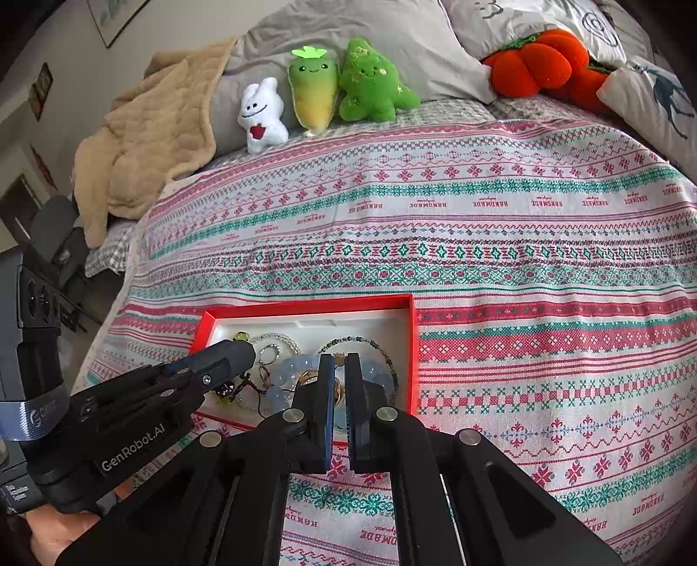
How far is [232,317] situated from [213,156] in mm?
664

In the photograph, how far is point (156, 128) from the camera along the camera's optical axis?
2.071ft

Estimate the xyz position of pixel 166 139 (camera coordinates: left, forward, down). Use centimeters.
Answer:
(58.3, 64.1, -51.4)

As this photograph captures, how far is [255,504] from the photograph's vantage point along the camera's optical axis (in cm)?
4.4

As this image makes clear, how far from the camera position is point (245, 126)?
20.74 inches

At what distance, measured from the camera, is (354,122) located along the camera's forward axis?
49.9cm

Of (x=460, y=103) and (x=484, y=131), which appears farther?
(x=460, y=103)

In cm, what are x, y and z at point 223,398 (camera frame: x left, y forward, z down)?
(9.2, 18.5, 8.2)

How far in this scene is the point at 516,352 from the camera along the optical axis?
16.6cm

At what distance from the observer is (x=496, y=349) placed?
0.174 meters

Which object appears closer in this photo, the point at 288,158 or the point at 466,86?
the point at 288,158

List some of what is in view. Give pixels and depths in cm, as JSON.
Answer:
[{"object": "beige blanket", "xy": [148, 135], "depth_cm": 63.7}]

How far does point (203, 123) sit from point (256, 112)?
8.87 inches

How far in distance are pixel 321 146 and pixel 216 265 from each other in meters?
0.246

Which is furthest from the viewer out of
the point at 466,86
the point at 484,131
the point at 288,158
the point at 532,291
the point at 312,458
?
the point at 466,86

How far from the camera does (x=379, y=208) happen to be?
0.290 meters

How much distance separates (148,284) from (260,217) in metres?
0.262

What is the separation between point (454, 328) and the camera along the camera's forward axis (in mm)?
198
